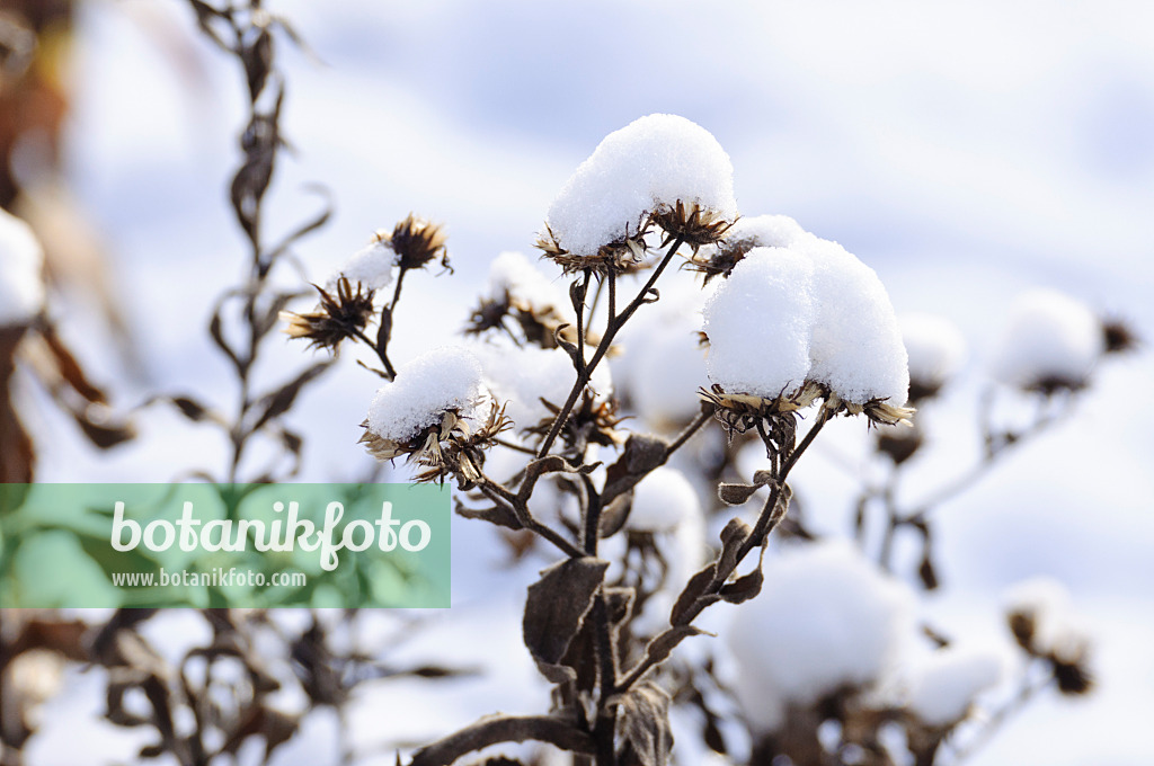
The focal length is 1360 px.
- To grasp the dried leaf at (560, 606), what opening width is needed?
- 1.3 cm
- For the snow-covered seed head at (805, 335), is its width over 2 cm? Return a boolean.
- True
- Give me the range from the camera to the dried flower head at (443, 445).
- 27.8 cm
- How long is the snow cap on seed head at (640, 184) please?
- 4.0 cm
